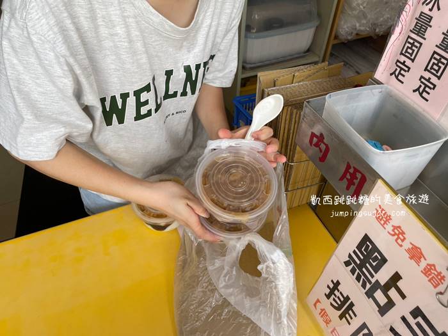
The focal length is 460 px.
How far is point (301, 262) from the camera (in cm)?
76.2
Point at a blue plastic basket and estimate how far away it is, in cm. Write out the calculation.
Pixel: (243, 109)
Edge pixels: (239, 127), (248, 95)
Apparent size = sqrt((248 - 239)**2 + (127 - 95)**2) = 33 px
Physical size ~ 9.1 cm
Depth = focal length * physical size / apparent size = 460 * 9.1 / 33 = 126.8 cm
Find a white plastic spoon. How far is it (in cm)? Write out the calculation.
Pixel: (265, 113)
Edge pixels: (245, 138), (280, 95)
Apparent size = sqrt((280 - 245)**2 + (138 - 95)**2) = 55 px
Physical size ~ 8.6 cm
Depth = focal length * physical size / apparent size = 460 * 8.6 / 55 = 71.9 cm
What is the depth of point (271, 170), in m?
0.68
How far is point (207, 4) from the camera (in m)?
0.75
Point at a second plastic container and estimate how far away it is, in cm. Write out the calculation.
Pixel: (235, 191)
Edge pixels: (235, 147), (235, 237)
Apparent size = 237 - 147 = 90 px
Physical size ~ 13.1 cm
Depth = focal length * physical size / apparent size = 460 * 13.1 / 90 = 67.0 cm
